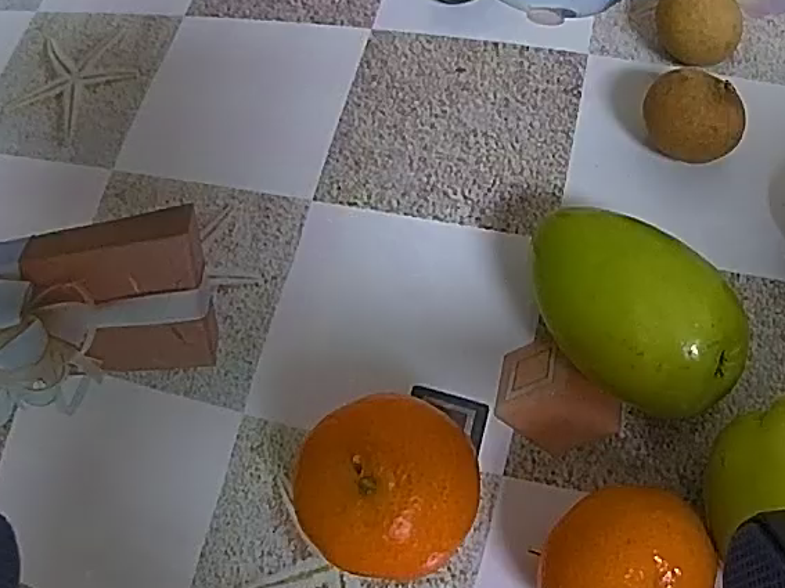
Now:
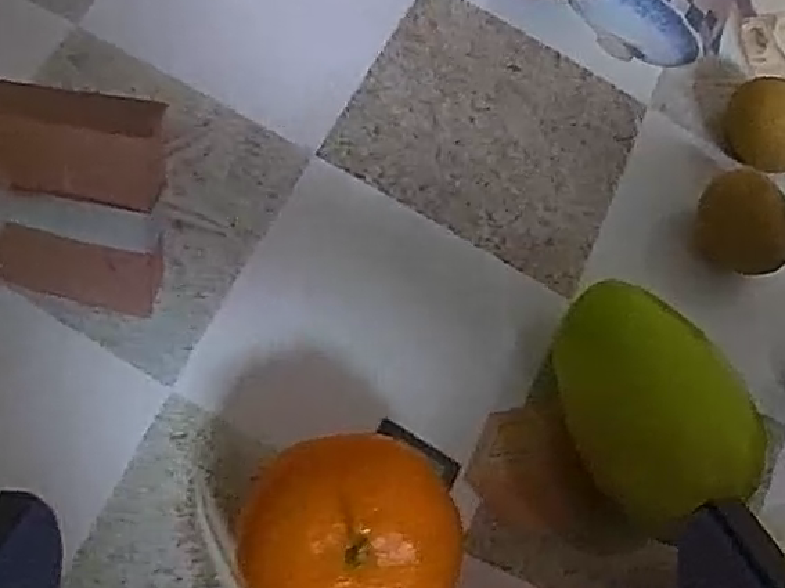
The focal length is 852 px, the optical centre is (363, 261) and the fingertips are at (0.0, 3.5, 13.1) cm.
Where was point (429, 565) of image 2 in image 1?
[432, 481]
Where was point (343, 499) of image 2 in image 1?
[346, 446]
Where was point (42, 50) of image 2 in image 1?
[94, 197]
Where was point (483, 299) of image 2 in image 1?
[475, 265]
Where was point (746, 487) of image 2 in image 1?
[742, 351]
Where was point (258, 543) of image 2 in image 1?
[303, 504]
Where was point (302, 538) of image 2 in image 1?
[326, 488]
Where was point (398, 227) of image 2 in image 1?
[391, 232]
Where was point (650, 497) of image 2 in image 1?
[643, 385]
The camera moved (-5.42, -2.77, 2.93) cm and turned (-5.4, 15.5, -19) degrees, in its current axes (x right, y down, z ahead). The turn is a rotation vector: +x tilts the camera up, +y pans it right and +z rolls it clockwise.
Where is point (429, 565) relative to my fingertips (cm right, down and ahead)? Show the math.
Match in image 1: (432, 481)
Lens distortion: small
With the camera's turn undone = (432, 481) rotated by (5.4, -15.5, 19) degrees = (141, 375)
Shift in x = 141 - 429 = -288 px
Pixels from centre = 141 - 363 = -222 px
Depth = (focal length * move right - pixels from centre * move ahead) / shift = (852 * (-5.42) - (-222) * 2.93) / (-288) = (-4617.84 - (-650.46)) / (-288) = -3967.38 / (-288) = 13.8 cm
Right of the camera ~ 1.1 cm
Down from the camera ~ 5.2 cm
From the fingertips = (right, down, depth) - fingertips = (1.1, 5.2, 13.8) - (0.0, 3.5, 13.1) = (1.1, 1.7, 0.7) cm
Between the fingers? no
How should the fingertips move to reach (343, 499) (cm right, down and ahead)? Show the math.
Match in image 1: (346, 446)
Lens distortion: small
With the camera's turn undone = (346, 446) rotated by (5.4, -15.5, 19) degrees = (65, 317)
Shift in x = 65 - 343 = -278 px
Pixels from centre = 65 - 363 = -298 px
Depth = (focal length * move right - pixels from centre * move ahead) / shift = (852 * (-5.42) - (-298) * 2.93) / (-278) = (-4617.84 - (-873.14)) / (-278) = -3744.7 / (-278) = 13.5 cm
Right of the camera = (x - centre x) * depth / focal length = (343 - 363) * 13.5 / 852 = -0.3 cm
Down from the camera = (y - centre y) * depth / focal length = (499 - 261) * 13.5 / 852 = 3.8 cm
From the fingertips = (right, down, depth) - fingertips = (-0.3, 3.8, 13.5) - (0.0, 3.5, 13.1) = (-0.3, 0.3, 0.4) cm
Between the fingers? yes
